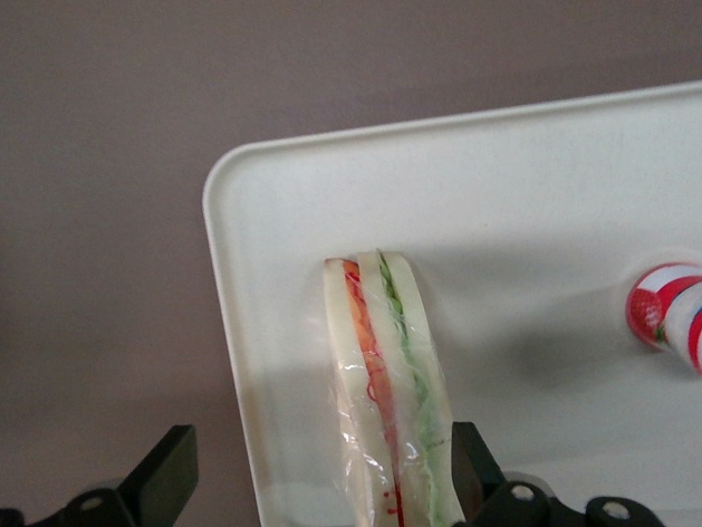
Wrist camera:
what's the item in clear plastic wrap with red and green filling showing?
It's a wrapped sandwich on white bread.
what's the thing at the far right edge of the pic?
It's a small rounded container with a red and white wrapper, partly cut off by the frame.
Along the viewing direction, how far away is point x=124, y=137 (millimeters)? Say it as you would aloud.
Two hundred fifty-one millimetres.
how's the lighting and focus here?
Dim and a bit soft, with blurry shadows.
